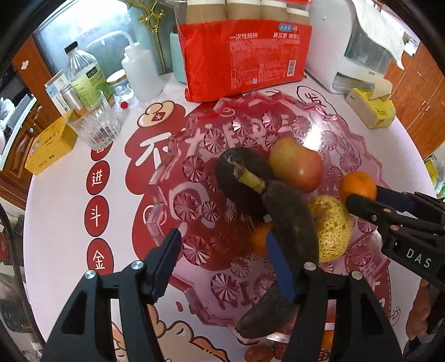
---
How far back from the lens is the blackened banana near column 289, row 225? 12.8 centimeters
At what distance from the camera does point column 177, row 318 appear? 15.4 centimeters
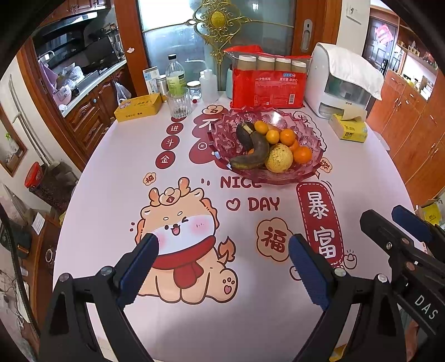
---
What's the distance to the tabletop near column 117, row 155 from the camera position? 45.6 centimeters
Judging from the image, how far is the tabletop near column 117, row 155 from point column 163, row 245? 33.4 centimeters
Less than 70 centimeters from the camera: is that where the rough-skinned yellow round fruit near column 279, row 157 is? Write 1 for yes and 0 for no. 1
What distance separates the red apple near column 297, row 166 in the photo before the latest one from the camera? 16.4 centimeters
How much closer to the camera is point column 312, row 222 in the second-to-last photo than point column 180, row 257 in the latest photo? 16.7 centimeters
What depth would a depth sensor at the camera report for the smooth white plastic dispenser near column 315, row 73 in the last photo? 44.2 centimeters
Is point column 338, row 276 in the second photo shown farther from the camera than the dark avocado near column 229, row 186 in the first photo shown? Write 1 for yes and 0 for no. 0
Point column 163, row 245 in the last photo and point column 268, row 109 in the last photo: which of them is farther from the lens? point column 268, row 109 in the last photo
